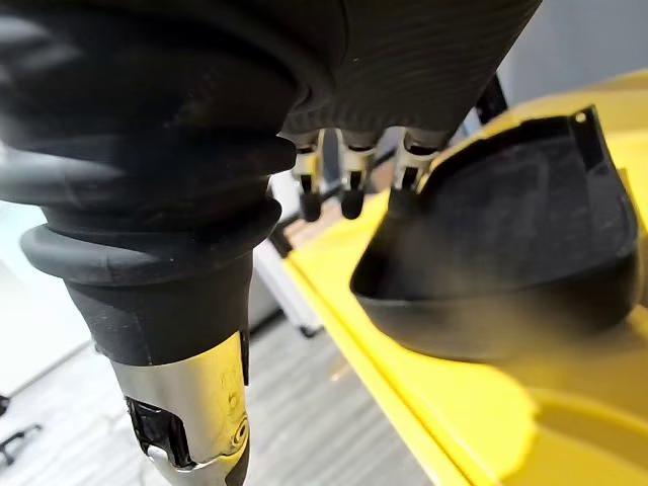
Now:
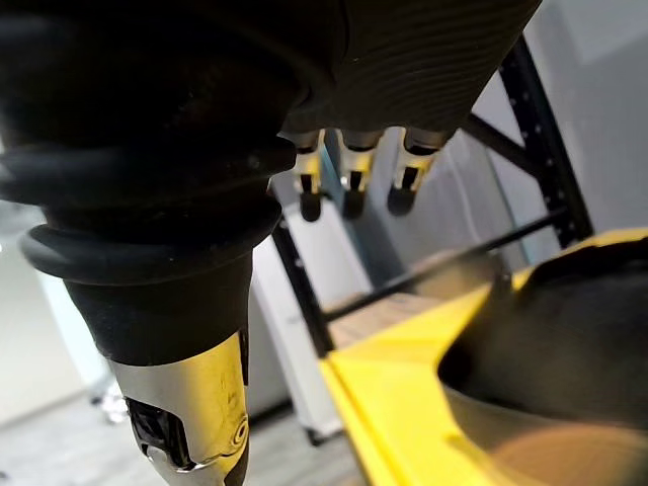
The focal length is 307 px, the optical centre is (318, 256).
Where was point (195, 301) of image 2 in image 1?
on the gripper
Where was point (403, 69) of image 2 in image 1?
on the gripper
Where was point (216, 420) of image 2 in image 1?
on the gripper
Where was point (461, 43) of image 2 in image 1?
on the gripper
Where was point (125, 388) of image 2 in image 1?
on the gripper
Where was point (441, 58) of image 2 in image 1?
on the gripper
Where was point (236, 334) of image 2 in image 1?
on the gripper
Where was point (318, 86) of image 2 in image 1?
on the gripper
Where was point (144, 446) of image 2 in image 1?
on the gripper
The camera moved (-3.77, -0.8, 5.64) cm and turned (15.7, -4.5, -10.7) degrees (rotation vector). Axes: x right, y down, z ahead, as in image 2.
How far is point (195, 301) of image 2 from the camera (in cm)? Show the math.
In image 1: it moves with the camera, so can't triangulate
Estimated depth ≈ 6.0 cm
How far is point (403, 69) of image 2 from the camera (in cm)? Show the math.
In image 1: it moves with the camera, so can't triangulate
Estimated depth ≈ 6.7 cm
